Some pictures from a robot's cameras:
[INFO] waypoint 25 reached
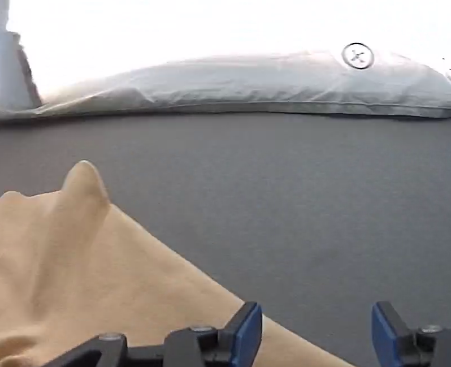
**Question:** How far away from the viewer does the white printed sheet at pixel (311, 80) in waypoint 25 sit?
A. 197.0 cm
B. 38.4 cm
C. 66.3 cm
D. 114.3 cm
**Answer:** B

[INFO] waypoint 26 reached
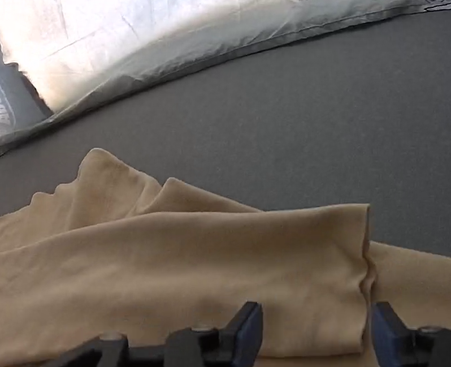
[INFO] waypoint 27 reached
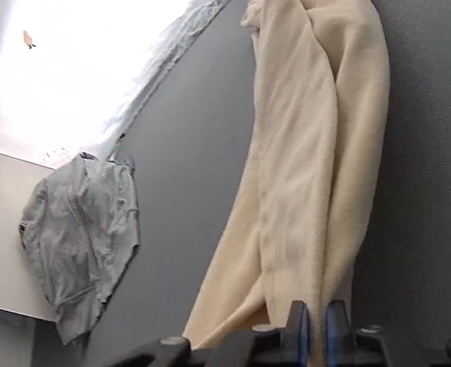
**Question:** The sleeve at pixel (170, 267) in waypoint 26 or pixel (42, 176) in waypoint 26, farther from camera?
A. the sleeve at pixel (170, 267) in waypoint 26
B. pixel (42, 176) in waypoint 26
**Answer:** B

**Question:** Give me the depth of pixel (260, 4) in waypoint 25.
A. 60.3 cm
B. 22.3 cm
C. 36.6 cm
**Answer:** C

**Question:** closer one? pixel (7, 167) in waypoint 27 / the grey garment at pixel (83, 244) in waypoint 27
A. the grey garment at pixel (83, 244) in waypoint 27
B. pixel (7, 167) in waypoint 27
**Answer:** A

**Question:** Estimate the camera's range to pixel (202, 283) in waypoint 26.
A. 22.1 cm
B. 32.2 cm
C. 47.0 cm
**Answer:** A

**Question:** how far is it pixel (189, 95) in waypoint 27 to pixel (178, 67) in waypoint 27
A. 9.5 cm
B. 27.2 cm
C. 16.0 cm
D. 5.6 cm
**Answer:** C

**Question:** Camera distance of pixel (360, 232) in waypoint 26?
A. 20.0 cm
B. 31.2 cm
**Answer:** A

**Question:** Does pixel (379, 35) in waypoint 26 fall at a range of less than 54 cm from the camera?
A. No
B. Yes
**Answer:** B

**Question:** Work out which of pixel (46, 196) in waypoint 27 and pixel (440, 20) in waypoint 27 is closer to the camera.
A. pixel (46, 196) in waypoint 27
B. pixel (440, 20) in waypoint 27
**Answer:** B

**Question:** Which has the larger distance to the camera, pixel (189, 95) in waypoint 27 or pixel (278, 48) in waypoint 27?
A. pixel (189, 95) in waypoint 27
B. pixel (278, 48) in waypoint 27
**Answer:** A

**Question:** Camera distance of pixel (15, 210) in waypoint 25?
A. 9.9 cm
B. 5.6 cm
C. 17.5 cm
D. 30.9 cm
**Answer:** D

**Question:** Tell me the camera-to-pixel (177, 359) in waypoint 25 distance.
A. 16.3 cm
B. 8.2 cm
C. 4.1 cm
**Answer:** B

